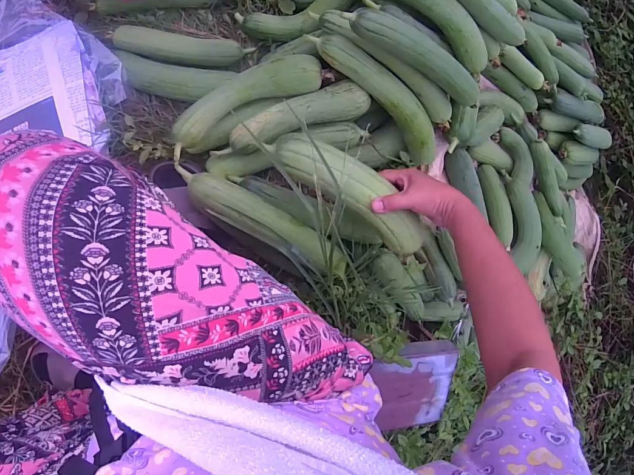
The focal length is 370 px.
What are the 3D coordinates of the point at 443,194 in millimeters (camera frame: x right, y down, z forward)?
(170, -59, 474)

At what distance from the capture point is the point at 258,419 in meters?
0.20

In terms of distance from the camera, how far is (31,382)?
51.7cm

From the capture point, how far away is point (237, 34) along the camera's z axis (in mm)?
558

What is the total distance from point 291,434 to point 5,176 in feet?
0.73

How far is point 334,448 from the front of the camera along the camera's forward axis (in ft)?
0.56

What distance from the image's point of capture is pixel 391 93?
51.5cm

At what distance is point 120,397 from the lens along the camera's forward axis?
0.785 feet

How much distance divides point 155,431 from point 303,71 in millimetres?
491

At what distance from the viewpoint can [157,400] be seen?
23.1 cm

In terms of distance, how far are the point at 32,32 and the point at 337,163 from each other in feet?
1.73

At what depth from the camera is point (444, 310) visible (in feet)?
2.45

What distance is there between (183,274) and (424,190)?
34.8 centimetres

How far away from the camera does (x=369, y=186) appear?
0.50 metres

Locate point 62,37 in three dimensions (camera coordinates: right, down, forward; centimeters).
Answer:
(-37.3, -34.8, 43.7)

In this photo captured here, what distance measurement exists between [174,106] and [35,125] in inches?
9.23

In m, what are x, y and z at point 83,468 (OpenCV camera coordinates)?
(-0.186, 0.196, 0.222)

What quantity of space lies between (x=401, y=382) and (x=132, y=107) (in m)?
0.64
